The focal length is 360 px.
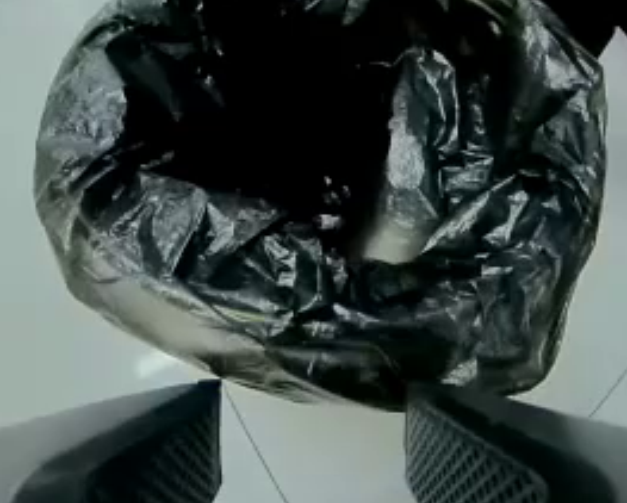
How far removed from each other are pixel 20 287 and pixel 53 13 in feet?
2.262

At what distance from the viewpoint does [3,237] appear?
1.362 feet

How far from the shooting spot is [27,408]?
1.105 feet

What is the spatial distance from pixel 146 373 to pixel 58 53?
65.2cm

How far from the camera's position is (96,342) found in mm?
375

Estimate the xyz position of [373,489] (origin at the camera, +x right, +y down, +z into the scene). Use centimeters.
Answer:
(6.0, 24.3, 33.4)

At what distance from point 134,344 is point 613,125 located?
853mm

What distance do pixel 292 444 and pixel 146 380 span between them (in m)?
0.169

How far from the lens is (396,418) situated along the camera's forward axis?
35.8 cm

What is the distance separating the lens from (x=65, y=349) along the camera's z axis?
0.368m

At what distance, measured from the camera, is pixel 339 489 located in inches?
13.13

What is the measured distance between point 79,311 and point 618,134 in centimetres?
90.5

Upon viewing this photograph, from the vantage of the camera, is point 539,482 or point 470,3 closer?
point 539,482

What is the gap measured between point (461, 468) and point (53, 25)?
0.983m

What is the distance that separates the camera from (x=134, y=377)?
0.364 m

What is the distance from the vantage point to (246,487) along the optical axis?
33.0cm

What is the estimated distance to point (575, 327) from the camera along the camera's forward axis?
402 millimetres

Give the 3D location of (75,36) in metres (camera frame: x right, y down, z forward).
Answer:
(-0.498, -0.437, 0.583)

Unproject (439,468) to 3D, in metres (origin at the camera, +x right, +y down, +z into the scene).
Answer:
(0.030, 0.053, 0.079)
